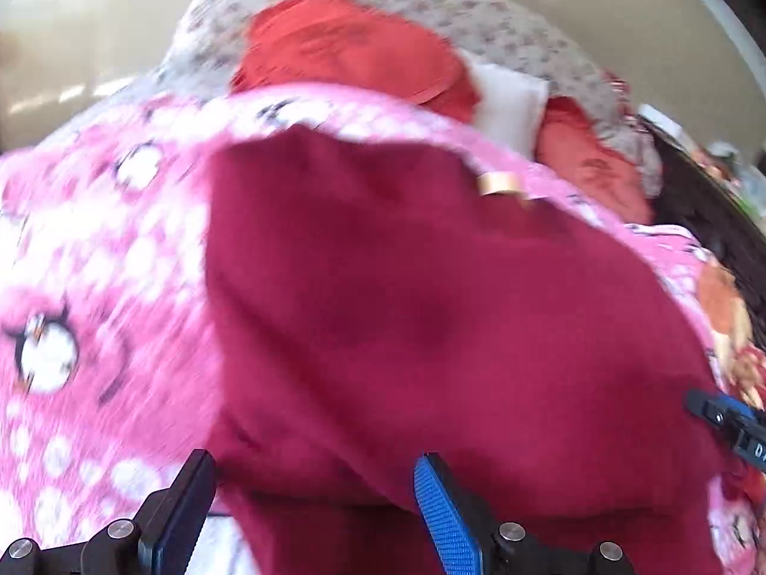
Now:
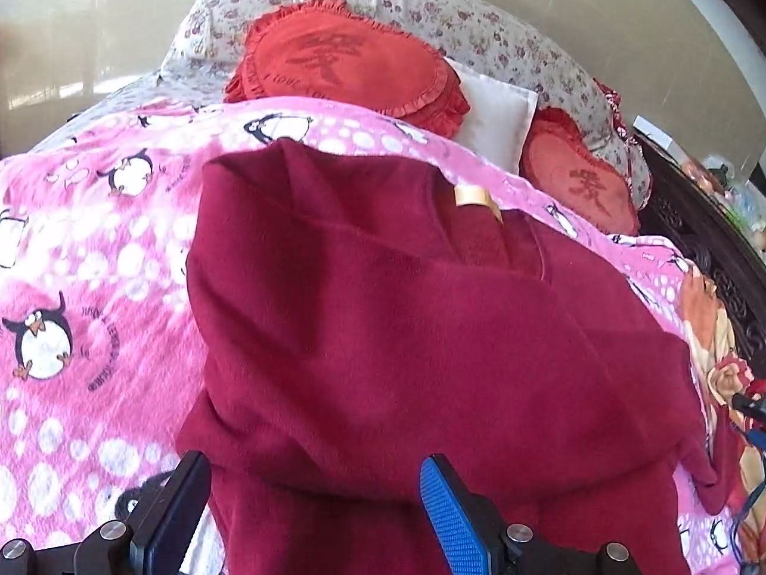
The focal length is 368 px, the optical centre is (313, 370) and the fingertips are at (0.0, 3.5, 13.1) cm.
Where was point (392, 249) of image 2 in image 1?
[419, 240]
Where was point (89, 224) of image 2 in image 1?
[94, 221]
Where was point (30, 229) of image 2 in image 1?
[30, 228]
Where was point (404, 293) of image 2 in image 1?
[431, 287]
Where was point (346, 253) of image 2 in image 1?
[371, 245]
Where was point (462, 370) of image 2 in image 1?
[489, 365]
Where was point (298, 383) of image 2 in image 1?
[322, 385]
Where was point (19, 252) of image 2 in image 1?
[19, 252]
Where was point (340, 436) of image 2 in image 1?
[363, 440]
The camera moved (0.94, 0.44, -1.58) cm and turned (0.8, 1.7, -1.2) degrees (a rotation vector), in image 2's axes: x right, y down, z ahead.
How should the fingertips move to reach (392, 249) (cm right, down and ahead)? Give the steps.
Same point in image 1: (419, 240)
Lens distortion: too large to triangulate
Depth by eye ≈ 18.7 cm
Right of the camera ≈ 4.2 cm
Down from the camera ≈ -6.5 cm
From the fingertips = (right, down, depth) - fingertips = (4.2, -6.5, 18.7) - (0.0, 3.5, 13.1) = (4.2, -10.0, 5.6) cm
Between the fingers? no
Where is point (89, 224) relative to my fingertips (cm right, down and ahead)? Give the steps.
Same point in image 1: (94, 221)
Lens distortion: too large to triangulate
Depth by eye ≈ 18.8 cm
Right of the camera ≈ -14.2 cm
Down from the camera ≈ -9.2 cm
From the fingertips = (right, down, depth) - fingertips = (-14.2, -9.2, 18.8) - (0.0, 3.5, 13.1) = (-14.2, -12.7, 5.7) cm
Between the fingers? no
